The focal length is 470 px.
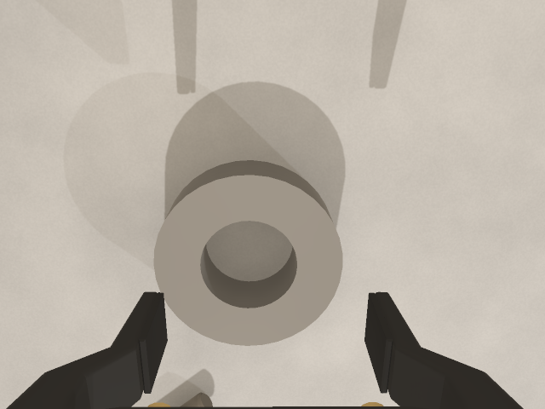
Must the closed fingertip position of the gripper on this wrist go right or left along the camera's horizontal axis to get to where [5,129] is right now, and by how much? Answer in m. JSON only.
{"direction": "left", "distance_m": 0.087}

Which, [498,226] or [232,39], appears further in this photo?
[498,226]

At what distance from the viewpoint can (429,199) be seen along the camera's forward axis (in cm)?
17.1

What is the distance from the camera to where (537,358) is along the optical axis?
0.195 metres

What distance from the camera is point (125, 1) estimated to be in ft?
0.478

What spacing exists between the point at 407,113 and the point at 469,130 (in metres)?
0.023

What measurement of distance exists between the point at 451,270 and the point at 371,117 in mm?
68

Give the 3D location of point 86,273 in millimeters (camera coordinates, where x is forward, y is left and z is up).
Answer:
(176, 69, -26)

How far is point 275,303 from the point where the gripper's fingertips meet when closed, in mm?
30

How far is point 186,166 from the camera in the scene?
0.537 feet

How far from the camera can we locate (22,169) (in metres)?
0.162

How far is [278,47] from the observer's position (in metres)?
0.152

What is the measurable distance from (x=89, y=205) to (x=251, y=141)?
0.203 feet

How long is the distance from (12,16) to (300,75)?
9.1cm

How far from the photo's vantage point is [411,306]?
18.5 cm

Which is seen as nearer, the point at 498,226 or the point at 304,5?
the point at 304,5

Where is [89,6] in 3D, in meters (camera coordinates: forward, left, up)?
(0.146, 0.056, 0.061)

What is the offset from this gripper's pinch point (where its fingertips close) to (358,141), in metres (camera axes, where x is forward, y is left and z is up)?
(0.032, -0.031, 0.053)

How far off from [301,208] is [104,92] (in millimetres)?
75

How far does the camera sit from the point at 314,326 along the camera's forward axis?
0.187 meters

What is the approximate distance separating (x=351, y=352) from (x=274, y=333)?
0.043m

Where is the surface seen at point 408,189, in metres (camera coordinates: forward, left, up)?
(0.169, -0.049, 0.005)

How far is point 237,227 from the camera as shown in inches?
6.76
